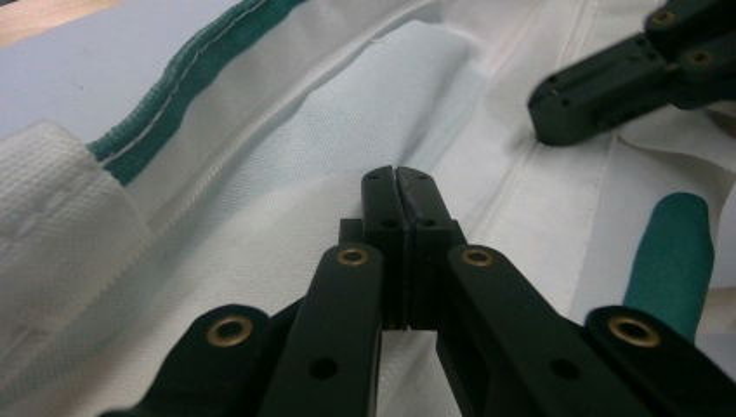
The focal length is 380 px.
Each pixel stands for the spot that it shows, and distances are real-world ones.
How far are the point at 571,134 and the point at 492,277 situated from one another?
0.101m

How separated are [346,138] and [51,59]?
24.2 centimetres

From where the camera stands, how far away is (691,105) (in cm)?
11.9

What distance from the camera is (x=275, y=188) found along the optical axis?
4.62 inches

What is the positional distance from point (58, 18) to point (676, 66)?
0.365 meters

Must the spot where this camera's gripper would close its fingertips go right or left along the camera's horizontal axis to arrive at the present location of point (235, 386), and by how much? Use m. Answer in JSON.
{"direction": "left", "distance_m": 0.028}

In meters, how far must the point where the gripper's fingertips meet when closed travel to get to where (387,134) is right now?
0.036

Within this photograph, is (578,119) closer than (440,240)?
No

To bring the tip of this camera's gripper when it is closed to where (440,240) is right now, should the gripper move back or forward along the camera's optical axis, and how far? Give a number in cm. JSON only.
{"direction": "back", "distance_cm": 3.4}

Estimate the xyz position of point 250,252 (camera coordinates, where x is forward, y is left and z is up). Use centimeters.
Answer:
(10.9, 3.3, -1.3)

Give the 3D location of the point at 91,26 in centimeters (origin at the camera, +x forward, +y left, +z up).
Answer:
(26.2, 19.4, 12.7)

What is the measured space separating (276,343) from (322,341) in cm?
1.1

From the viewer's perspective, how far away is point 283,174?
119 mm

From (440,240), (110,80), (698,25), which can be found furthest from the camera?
(110,80)

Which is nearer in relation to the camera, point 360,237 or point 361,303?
point 361,303

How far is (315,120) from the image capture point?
12.8 cm

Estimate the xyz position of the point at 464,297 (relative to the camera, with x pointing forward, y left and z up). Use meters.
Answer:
(0.064, -0.017, -0.015)

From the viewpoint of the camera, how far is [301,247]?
0.367 ft

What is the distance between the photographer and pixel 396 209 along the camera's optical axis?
8.7 cm

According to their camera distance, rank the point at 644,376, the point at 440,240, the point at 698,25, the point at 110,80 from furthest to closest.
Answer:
the point at 110,80
the point at 698,25
the point at 440,240
the point at 644,376

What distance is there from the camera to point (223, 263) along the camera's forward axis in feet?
0.351

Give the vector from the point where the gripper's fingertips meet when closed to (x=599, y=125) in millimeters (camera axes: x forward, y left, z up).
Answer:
(23, -74, 36)

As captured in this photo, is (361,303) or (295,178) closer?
(361,303)

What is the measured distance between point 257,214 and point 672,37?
0.145m

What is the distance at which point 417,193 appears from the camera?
0.300 feet

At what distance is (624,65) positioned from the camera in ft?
0.407

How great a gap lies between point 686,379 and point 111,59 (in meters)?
0.318
